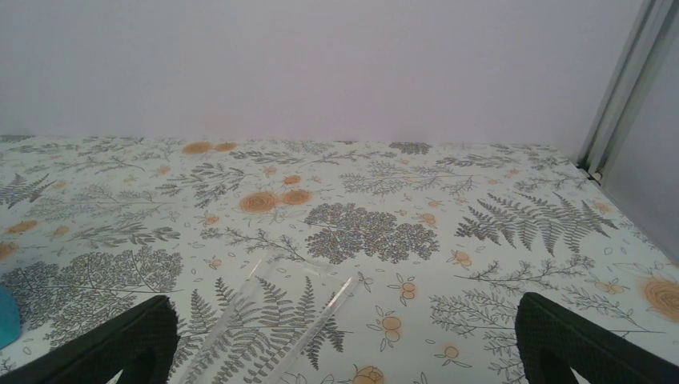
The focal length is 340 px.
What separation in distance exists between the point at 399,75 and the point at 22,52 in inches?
20.24

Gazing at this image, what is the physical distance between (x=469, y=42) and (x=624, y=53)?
7.02 inches

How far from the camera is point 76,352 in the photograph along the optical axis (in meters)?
0.064

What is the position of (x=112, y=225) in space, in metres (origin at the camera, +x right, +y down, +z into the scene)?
(-0.229, 0.030, 0.341)

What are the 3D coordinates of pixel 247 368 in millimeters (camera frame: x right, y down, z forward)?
(-59, 109, 215)

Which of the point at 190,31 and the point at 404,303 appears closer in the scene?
the point at 404,303

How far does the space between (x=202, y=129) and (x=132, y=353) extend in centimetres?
47.7

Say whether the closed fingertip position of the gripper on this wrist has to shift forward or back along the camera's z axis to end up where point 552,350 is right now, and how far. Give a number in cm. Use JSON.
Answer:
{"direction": "back", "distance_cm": 1.7}

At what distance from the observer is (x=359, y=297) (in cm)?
26.1

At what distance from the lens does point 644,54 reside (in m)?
0.381

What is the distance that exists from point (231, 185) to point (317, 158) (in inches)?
4.57

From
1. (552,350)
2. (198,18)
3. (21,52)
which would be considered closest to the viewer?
(552,350)

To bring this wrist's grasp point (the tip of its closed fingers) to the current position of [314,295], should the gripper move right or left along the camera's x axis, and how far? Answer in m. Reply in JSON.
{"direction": "left", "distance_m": 0.022}

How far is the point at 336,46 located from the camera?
0.430 metres

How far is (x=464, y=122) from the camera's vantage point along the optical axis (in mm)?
469

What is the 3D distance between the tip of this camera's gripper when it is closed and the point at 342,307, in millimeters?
166

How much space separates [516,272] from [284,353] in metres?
0.192

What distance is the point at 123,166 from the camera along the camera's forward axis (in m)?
0.445

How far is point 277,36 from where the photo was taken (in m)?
0.429

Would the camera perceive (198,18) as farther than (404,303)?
Yes

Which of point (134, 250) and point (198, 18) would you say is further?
point (198, 18)

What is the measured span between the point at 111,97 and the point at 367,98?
0.369 metres

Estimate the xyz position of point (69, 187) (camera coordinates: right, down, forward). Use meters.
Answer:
(-0.323, -0.009, 0.404)

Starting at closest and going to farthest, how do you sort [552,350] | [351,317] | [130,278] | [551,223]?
[552,350] → [351,317] → [130,278] → [551,223]

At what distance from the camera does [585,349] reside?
2.66 inches

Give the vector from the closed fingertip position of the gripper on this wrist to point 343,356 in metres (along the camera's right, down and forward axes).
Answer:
(0.000, 0.070, 0.126)

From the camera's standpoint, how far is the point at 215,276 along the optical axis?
0.281m
